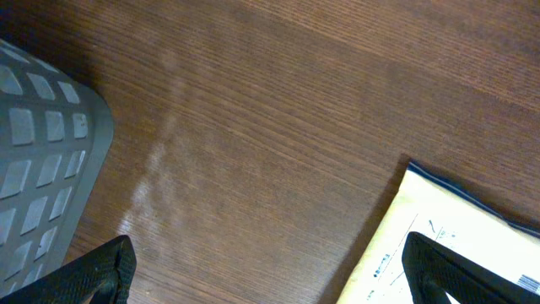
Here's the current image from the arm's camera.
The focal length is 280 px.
Work out how far the gripper fingertips are from the grey basket located at (55, 113). In cm, please. Digits only.
Answer: 17.0
